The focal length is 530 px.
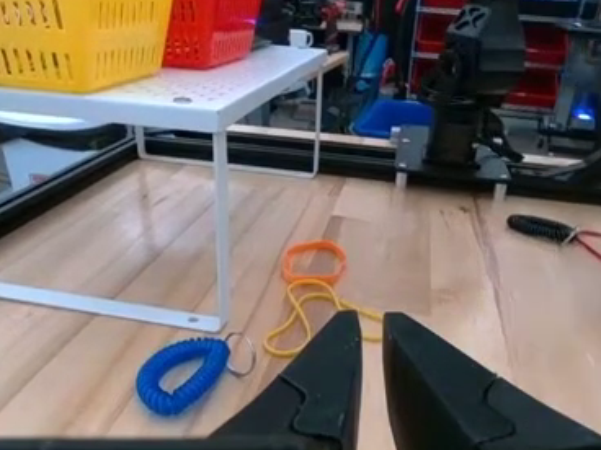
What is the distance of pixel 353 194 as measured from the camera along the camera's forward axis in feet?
1.808

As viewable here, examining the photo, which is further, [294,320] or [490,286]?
[490,286]

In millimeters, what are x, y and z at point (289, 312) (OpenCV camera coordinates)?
(-7, 58, 349)

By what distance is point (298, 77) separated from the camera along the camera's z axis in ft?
1.394

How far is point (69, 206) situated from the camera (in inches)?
19.51

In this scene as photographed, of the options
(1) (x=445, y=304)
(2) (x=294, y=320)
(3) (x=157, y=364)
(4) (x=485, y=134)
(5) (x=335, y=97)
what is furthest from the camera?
(5) (x=335, y=97)

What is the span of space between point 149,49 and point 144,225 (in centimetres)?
17.7

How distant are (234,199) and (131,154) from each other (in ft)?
0.563

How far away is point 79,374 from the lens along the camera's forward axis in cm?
28.5

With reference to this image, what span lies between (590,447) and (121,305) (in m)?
0.340

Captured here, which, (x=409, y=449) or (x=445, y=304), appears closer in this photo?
(x=409, y=449)

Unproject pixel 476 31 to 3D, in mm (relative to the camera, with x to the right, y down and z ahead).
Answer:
(169, -186, 507)

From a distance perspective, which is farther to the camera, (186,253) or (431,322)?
(186,253)

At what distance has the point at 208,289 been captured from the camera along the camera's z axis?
1.213 feet

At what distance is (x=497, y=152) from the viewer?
0.594 meters

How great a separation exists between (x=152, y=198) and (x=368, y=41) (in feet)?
9.707

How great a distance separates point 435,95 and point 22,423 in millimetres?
472

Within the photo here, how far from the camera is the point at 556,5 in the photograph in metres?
3.355

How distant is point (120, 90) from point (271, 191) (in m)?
0.266

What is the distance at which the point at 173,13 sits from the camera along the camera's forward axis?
0.357 m

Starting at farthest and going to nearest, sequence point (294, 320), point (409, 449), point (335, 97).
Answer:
point (335, 97) → point (294, 320) → point (409, 449)

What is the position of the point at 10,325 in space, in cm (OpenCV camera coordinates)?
(-17.5, 6.1, 32.4)

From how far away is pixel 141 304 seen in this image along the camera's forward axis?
352 mm
